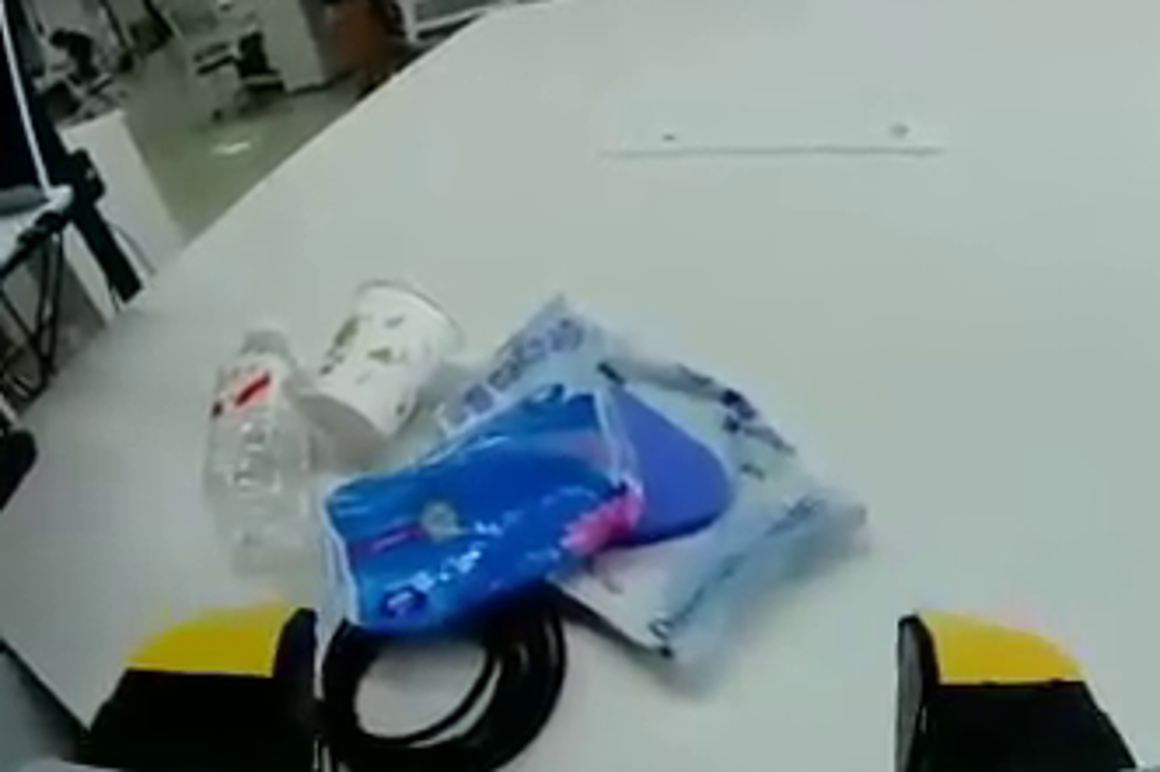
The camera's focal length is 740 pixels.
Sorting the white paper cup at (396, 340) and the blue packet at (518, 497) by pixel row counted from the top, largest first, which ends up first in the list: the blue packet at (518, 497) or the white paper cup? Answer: the blue packet
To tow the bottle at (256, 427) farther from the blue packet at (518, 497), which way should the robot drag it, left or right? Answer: left
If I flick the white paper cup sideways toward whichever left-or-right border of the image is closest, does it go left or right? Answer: left
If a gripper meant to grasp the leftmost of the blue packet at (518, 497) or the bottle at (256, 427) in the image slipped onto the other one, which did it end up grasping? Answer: the blue packet
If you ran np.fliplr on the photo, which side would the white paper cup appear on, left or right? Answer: right
